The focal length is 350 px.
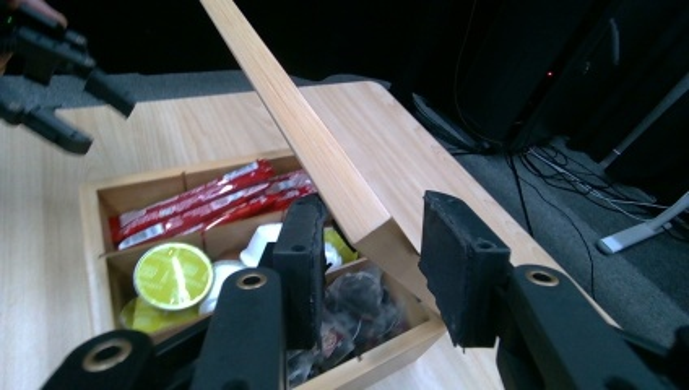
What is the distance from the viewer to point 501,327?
73 mm

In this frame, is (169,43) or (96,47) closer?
(96,47)

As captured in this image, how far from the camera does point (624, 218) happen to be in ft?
5.384

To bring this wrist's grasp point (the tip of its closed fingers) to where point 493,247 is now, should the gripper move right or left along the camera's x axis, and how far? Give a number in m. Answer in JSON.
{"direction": "right", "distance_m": 0.022}

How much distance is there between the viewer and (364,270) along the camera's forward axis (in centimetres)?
29.0

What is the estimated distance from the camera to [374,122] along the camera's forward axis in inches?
22.62

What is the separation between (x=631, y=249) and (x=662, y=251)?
171 millimetres

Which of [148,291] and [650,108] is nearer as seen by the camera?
[148,291]

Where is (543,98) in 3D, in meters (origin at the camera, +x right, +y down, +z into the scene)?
(0.842, -0.407, 1.481)

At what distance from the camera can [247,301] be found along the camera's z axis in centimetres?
6.3

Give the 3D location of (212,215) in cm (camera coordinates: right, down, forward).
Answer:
(-11.6, 1.8, 31.0)

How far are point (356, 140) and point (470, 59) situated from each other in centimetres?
122.0

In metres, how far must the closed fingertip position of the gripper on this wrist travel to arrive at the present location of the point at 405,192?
0.370

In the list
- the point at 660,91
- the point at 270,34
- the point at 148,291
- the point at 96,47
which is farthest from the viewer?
the point at 660,91

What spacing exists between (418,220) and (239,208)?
0.230 meters

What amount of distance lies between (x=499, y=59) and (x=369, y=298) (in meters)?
1.468

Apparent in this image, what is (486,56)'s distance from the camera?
1469 millimetres

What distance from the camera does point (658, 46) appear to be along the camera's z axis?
1.578m

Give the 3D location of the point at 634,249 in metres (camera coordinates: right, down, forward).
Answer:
(1.251, 0.235, 1.509)

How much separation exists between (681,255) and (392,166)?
178.3 cm

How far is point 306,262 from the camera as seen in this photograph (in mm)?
73

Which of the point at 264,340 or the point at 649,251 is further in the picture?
the point at 649,251

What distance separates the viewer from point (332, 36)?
1.514 meters

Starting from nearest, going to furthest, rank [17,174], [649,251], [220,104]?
[17,174], [220,104], [649,251]

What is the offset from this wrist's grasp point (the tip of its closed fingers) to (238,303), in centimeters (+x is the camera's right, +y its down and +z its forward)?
(-2.8, 1.3, -5.0)

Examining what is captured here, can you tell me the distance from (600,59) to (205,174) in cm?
166.6

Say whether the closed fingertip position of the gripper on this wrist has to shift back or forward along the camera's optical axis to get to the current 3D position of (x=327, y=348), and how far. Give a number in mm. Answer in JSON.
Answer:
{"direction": "forward", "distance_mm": 136}
